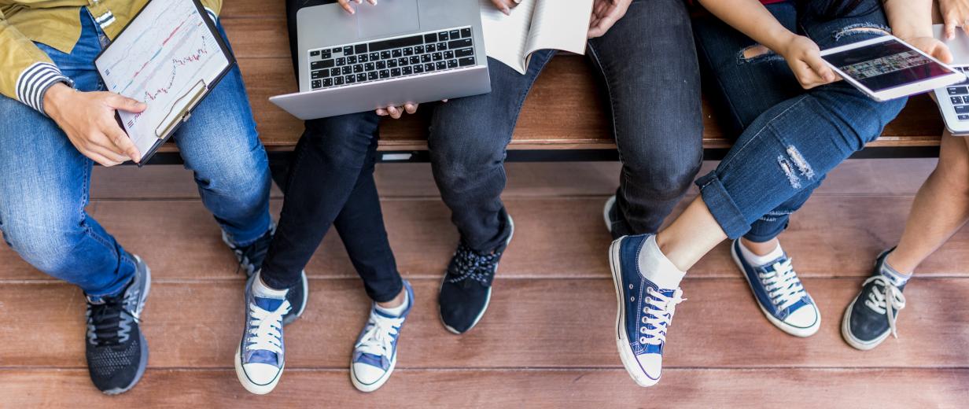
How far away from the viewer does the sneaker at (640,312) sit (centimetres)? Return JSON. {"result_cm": 147.6}
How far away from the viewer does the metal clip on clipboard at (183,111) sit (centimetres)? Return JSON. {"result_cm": 130.1}
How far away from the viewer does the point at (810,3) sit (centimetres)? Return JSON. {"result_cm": 148.5}
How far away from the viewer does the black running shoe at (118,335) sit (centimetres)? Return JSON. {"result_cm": 163.1}
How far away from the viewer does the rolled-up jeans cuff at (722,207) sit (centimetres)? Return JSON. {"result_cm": 139.0}
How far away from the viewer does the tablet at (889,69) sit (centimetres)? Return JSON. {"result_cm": 130.2}
